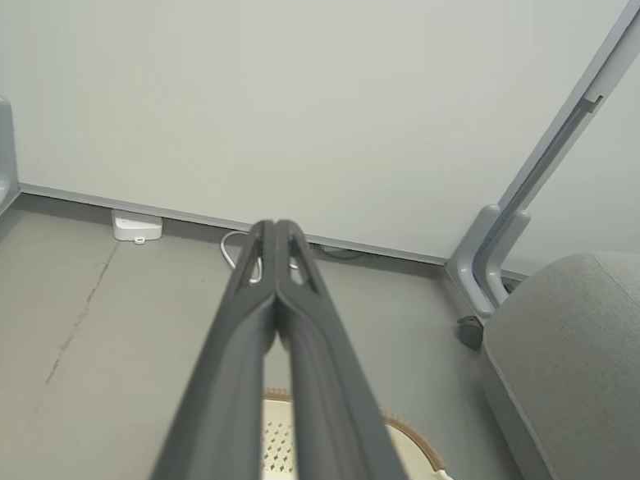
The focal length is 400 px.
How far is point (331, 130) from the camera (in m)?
0.719
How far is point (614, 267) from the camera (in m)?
0.533
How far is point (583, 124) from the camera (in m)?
0.745
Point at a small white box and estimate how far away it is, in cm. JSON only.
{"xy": [139, 227], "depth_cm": 80.1}
